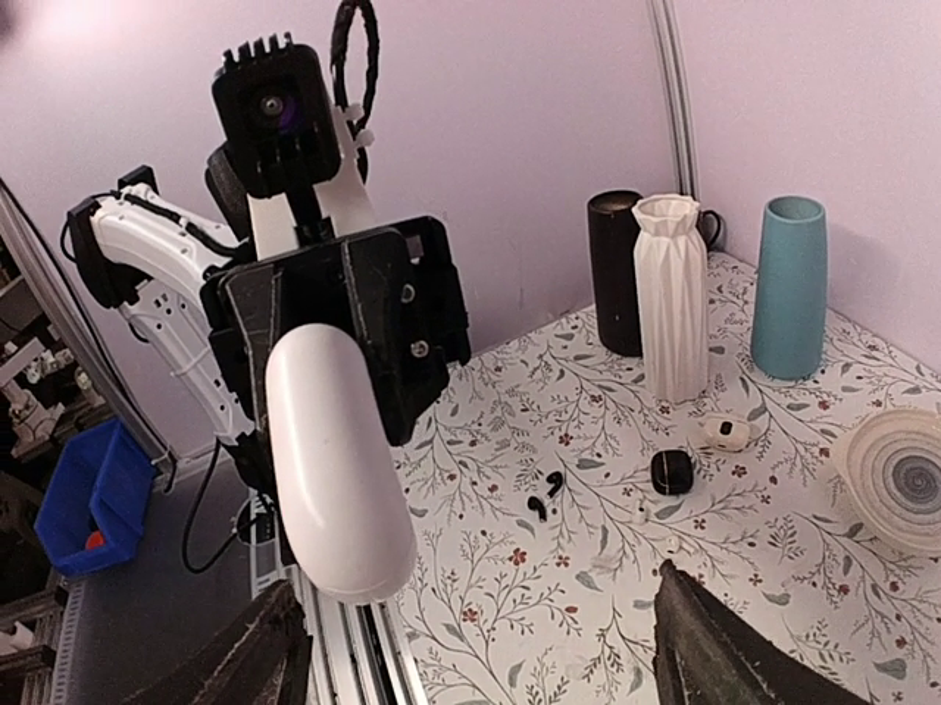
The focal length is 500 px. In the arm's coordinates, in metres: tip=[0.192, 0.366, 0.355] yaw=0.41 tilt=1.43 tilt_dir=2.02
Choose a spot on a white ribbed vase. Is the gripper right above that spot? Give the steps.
White ribbed vase: pixel (671, 248)
Where the gripper would land: below the picture
Error right in the picture ~ 0.167 m
Error up in the picture ~ 0.393 m
Picture right, in the arm's axes = (cos(yaw), sin(yaw)) = (cos(0.41), sin(0.41)) = (0.917, 0.399)
Picture up, in the arm's axes = (-sin(yaw), cos(yaw)) = (-0.399, 0.917)
Move = error right * picture right + error up * picture up = 0.167 * (0.917, 0.399) + 0.393 * (-0.399, 0.917) = (-0.004, 0.427) m
Target = tip + move = (0.192, 0.366) + (-0.004, 0.427) = (0.188, 0.793) m
Length of the move = sqrt((-0.004)**2 + 0.427**2) = 0.427 m
Lined up (within 0.02 m)? 0.427 >= 0.02, so no
